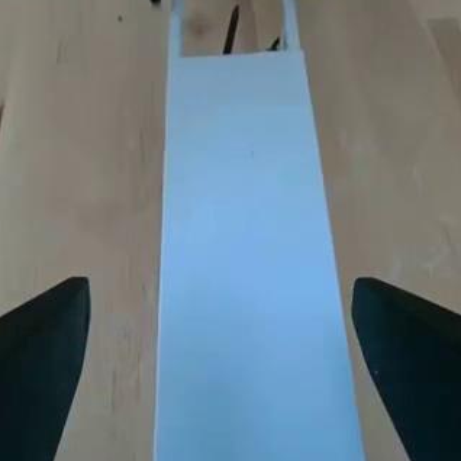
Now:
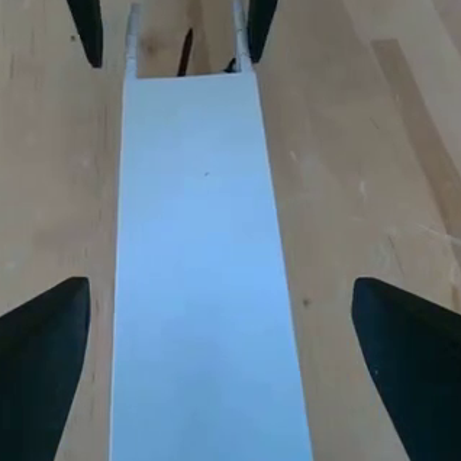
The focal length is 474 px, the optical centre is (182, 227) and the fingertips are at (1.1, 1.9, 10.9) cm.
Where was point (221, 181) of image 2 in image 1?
[266, 166]
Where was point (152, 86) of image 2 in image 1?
[197, 64]
